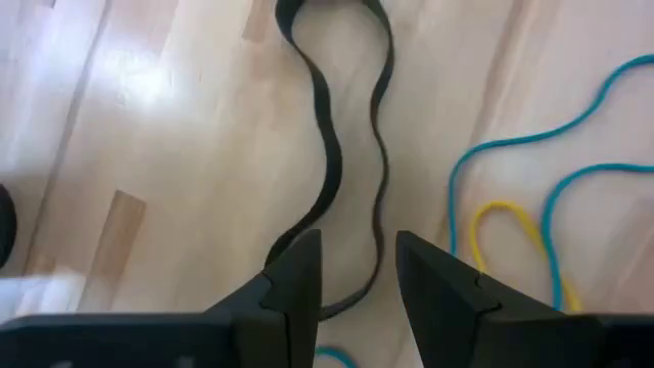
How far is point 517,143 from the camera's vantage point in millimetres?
126

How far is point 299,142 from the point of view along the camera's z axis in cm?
15.0

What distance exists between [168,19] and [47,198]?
124mm

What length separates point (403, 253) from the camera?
0.097 meters

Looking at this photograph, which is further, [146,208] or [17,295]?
[17,295]

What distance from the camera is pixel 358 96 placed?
14.4 cm

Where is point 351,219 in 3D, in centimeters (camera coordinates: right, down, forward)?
(0.9, 1.4, 14.2)

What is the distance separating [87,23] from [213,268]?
15.9 cm

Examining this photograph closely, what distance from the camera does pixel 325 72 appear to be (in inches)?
5.82

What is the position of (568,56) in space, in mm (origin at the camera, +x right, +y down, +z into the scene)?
(90, -49, 123)

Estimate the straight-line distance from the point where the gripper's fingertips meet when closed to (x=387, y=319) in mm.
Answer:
46

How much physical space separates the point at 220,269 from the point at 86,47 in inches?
5.88

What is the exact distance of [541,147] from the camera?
0.124 m

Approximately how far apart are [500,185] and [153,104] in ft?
0.556

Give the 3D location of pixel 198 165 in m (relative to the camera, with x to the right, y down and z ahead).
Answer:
(-0.065, -0.011, 0.163)

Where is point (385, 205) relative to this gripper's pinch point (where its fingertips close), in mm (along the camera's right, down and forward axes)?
(13, -11, 29)

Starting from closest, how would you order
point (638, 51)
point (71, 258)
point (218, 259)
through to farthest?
point (638, 51)
point (218, 259)
point (71, 258)

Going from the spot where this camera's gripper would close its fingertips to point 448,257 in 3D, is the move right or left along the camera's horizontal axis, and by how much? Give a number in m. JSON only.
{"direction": "right", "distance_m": 0.020}

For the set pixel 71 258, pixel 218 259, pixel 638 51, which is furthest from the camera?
pixel 71 258

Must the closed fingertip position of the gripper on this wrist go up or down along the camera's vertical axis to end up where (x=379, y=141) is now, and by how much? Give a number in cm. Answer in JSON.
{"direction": "up", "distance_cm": 3.8}

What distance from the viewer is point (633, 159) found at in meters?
0.116

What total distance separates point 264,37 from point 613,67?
0.142 metres

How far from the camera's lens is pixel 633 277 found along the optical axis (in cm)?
11.5

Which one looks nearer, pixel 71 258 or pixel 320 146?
pixel 320 146

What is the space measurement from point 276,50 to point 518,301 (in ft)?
0.459

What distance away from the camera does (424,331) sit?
8.2 cm

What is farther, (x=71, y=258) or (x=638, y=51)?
(x=71, y=258)
